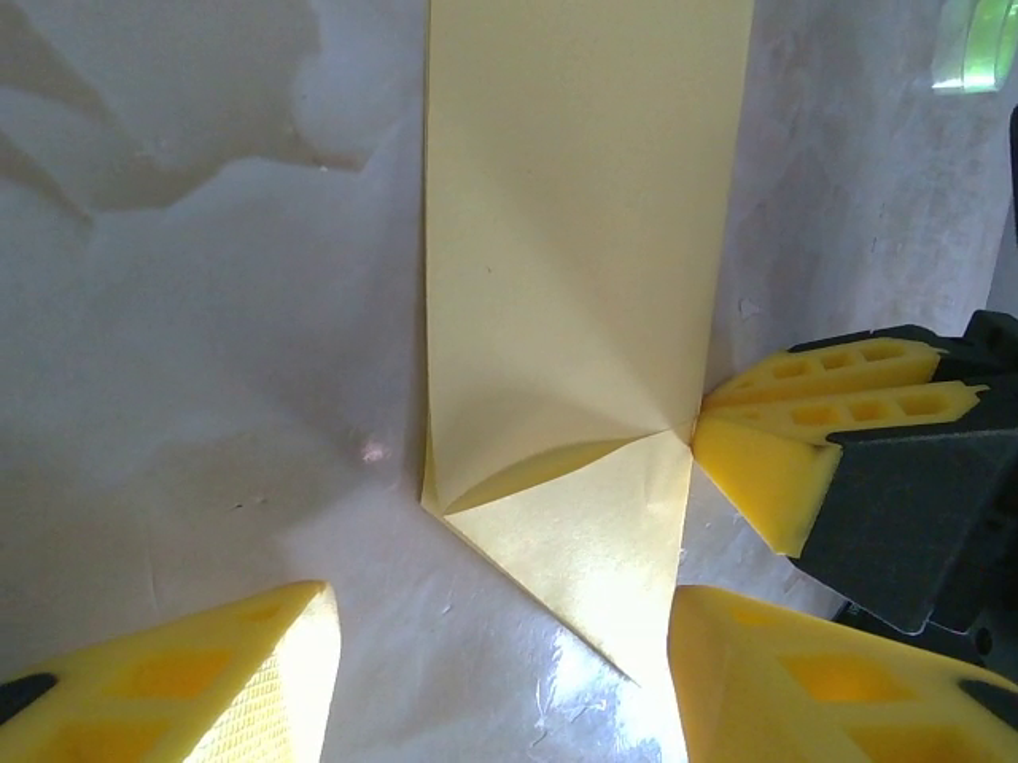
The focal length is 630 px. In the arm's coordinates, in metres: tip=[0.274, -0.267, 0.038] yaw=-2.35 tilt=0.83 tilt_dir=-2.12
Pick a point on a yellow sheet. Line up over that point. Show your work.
Yellow sheet: at (584, 115)
Going straight down, the gripper lands at: (403, 554)
Error right in the image ≈ 0.044 m
Error up in the image ≈ 0.075 m
Image right, in the arm's axes = (cos(yaw), sin(yaw)) = (cos(-2.35), sin(-2.35)) = (-0.703, -0.711)
Image up, in the arm's axes = (-sin(yaw), cos(yaw)) = (0.711, -0.703)
Move = error right × image right + error up × image up = 0.044 × (-0.703, -0.711) + 0.075 × (0.711, -0.703) = (0.022, -0.084) m
Target = tip + move = (0.274, -0.267) + (0.022, -0.084) = (0.296, -0.351) m
Length of the move = √(0.022² + (-0.084)²) = 0.087 m
Lined up already (within 0.02 m)? 0.087 ≥ 0.02, so no
